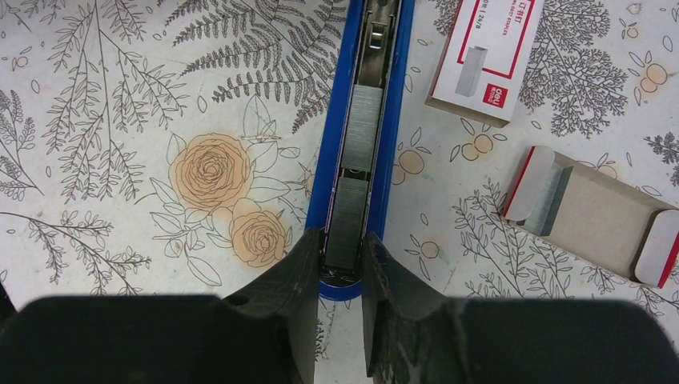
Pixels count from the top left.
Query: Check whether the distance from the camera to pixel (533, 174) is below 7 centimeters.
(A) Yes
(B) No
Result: (B)
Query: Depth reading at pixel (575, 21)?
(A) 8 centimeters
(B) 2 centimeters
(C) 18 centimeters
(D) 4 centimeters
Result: (C)
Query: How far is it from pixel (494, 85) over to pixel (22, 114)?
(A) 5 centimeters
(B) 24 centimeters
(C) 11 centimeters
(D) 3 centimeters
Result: (B)
